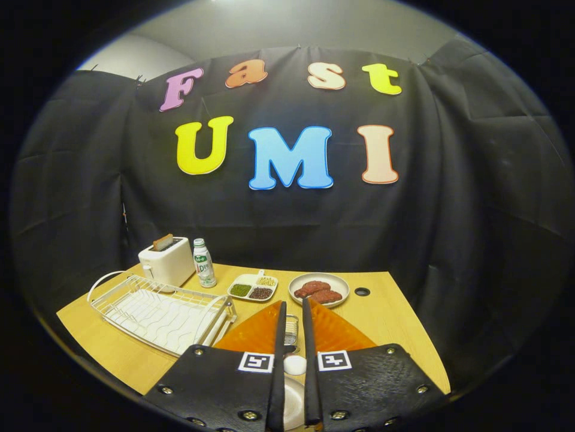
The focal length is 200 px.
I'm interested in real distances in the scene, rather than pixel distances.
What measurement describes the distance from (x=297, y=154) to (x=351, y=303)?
66.9 centimetres

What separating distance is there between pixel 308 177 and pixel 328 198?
0.433ft

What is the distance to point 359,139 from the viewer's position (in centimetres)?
73.8

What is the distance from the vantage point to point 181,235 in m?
0.88

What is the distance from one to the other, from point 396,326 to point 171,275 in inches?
28.66

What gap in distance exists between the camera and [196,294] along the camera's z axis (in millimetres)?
481

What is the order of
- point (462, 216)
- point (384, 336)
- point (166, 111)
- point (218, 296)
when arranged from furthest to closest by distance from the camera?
point (166, 111) > point (462, 216) > point (218, 296) > point (384, 336)

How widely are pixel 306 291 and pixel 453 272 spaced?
0.65 meters

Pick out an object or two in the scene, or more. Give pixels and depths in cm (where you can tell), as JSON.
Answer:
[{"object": "table", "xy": [388, 312], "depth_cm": 46.2}, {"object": "dish rack", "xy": [160, 312], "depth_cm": 42.3}, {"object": "orange plate", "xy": [253, 335]}, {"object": "small wire basket", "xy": [291, 328]}]

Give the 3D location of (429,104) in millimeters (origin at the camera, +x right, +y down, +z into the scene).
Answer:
(679, -644, 604)

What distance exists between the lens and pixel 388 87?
0.67 metres

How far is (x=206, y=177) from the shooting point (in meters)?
0.82

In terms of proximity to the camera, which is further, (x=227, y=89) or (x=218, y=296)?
(x=227, y=89)

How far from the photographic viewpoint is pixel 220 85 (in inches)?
28.61

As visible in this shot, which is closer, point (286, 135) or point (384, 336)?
point (384, 336)

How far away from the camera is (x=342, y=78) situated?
683mm

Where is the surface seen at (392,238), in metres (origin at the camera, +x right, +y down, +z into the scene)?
(0.474, 0.113, 0.793)

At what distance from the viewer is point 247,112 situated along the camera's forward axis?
751 millimetres
